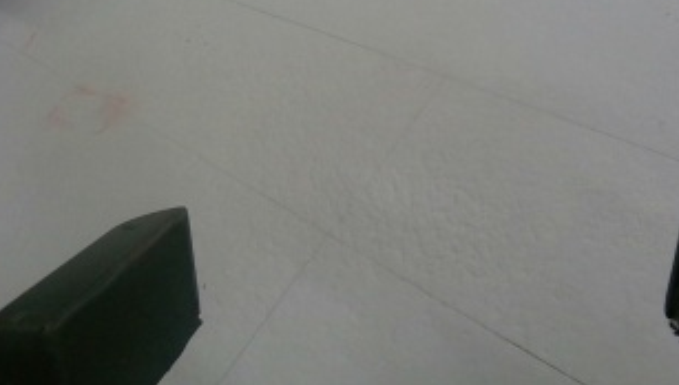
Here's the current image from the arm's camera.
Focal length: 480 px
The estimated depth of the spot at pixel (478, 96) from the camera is 8.3 in.
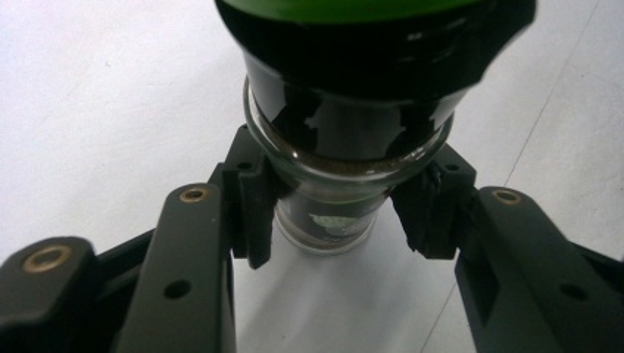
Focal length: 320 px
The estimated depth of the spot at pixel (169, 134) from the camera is 5.9 in.
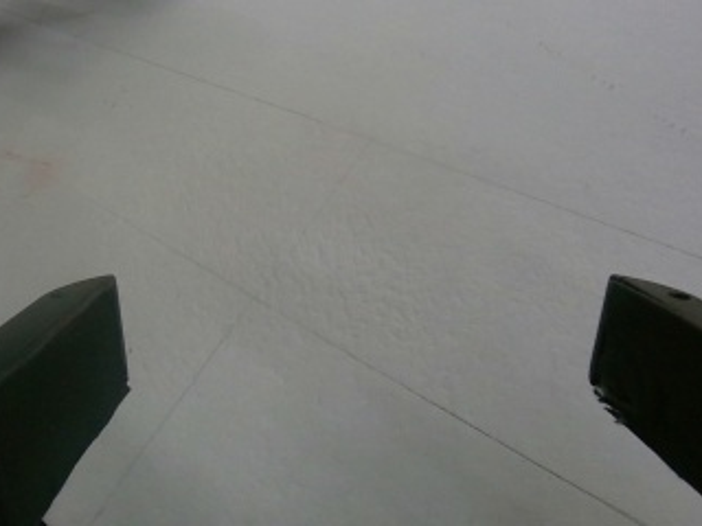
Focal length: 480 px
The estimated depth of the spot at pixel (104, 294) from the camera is 3.1 in.
